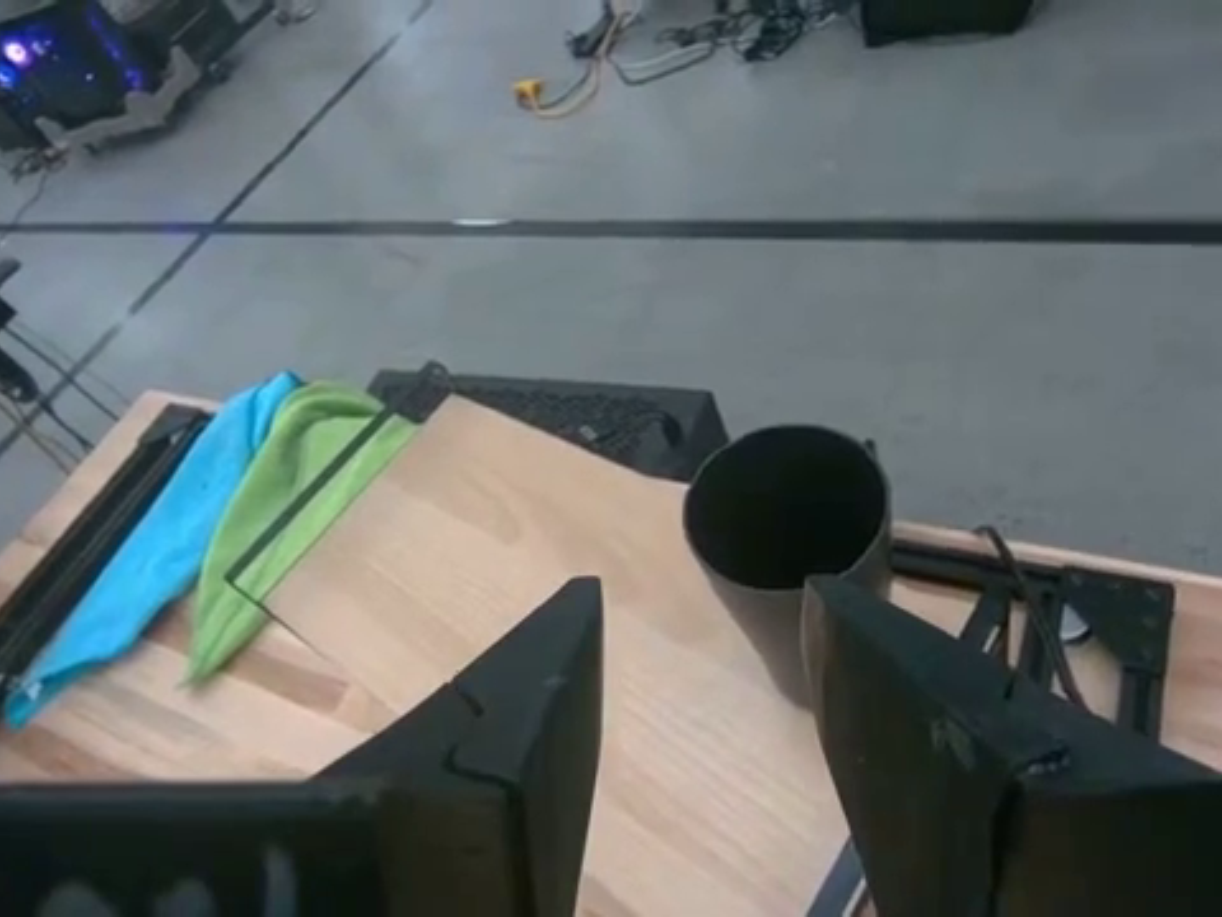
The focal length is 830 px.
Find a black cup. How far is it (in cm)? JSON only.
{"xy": [787, 500], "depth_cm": 35.3}
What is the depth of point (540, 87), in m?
3.231
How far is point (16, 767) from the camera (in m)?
0.727
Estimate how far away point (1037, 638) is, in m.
0.505
